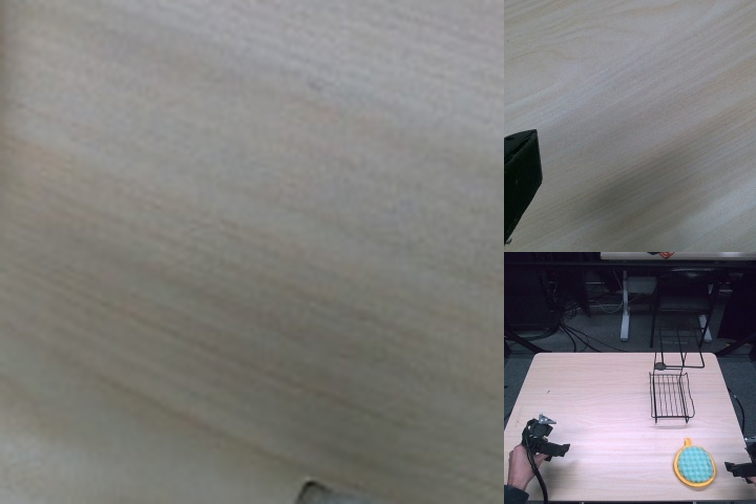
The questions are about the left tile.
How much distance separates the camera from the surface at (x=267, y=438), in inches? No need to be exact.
6 inches.

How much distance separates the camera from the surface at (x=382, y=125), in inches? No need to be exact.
6 inches.

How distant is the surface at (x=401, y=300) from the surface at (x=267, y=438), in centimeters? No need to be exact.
3 centimeters.

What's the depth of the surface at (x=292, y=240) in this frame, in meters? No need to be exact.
0.15 meters.

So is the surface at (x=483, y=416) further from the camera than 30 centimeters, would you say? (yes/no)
No.

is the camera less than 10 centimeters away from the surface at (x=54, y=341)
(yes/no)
No.

